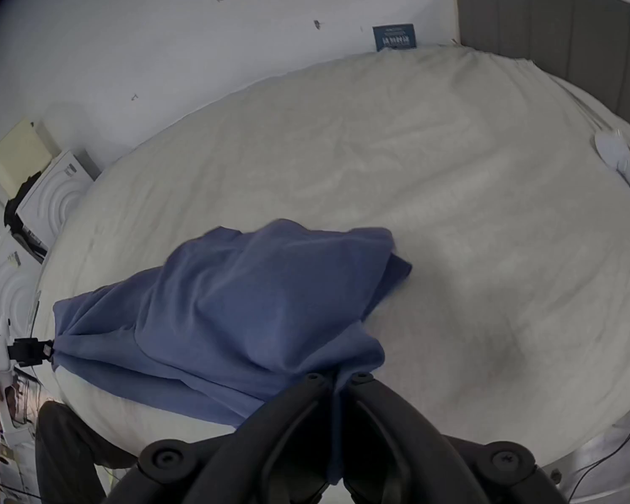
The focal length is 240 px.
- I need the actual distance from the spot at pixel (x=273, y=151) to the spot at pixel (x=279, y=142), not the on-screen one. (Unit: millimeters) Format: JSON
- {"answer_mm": 25}
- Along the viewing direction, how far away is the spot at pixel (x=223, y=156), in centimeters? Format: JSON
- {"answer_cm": 38.6}
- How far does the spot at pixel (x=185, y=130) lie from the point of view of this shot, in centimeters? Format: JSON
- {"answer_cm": 65.9}
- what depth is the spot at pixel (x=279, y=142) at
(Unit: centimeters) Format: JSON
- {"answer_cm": 34.6}
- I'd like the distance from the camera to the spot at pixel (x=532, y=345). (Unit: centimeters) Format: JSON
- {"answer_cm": 10.3}
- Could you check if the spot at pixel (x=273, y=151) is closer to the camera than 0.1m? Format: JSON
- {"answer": false}
